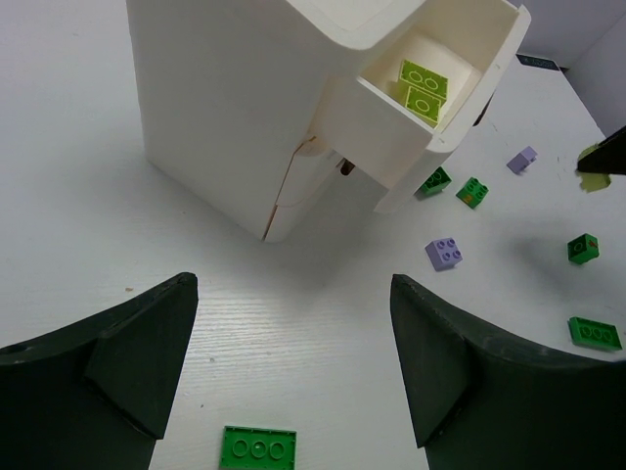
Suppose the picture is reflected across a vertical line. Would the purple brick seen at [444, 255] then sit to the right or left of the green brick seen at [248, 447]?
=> Left.
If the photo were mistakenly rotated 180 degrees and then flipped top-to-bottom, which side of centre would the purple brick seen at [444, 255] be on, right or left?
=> Left.
